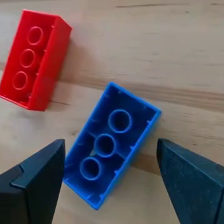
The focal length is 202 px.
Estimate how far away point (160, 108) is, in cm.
12.3
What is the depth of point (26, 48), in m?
0.140
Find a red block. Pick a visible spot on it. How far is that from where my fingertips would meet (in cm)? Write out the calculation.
Where the fingertips would meet: pixel (113, 146), depth ~ 10.9 cm
Red block: pixel (34, 59), depth ~ 13.4 cm
Ahead = object depth - fingertip depth = 13.4 - 10.9 = 2.5 cm
Right of the fingertips ~ -5.0 cm
Down from the fingertips ~ -5.4 cm
Straight-line distance = sqrt(ahead**2 + right**2 + down**2) = sqrt(2.5**2 + (-5.0)**2 + (-5.4)**2) = 7.8 cm
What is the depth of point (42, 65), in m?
0.130
